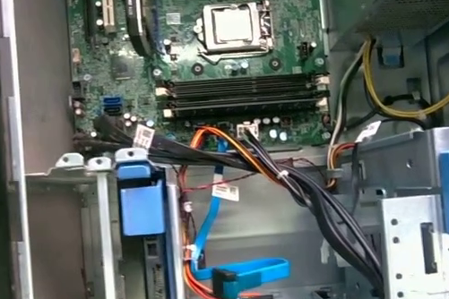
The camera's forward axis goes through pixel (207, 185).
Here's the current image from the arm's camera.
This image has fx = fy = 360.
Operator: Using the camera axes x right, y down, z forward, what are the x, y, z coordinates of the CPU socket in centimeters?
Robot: (2.1, -14.9, 33.6)
